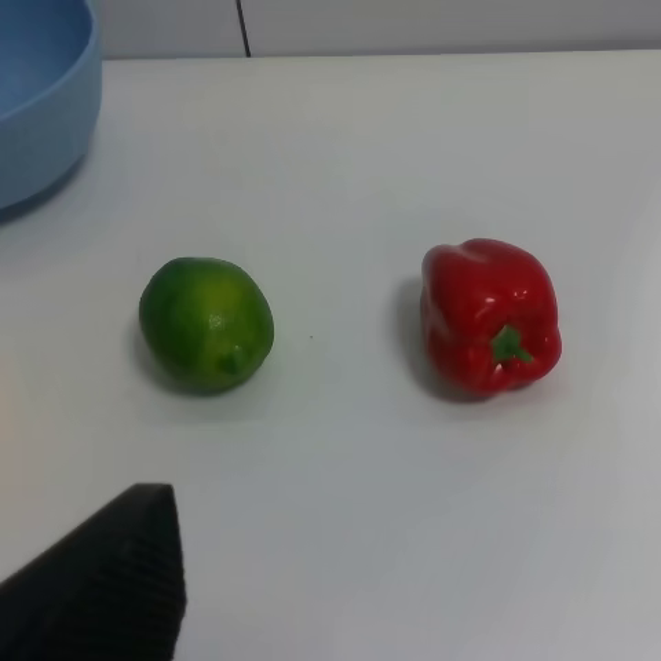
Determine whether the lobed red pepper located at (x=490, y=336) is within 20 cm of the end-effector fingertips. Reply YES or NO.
NO
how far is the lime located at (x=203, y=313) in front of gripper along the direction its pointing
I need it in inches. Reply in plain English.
In the pointing direction, the distance still to close between the jaws and the lime located at (x=203, y=313) is 11.6 in.
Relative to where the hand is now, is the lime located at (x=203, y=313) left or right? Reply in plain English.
With the gripper as reference, the lime located at (x=203, y=313) sits to the left.
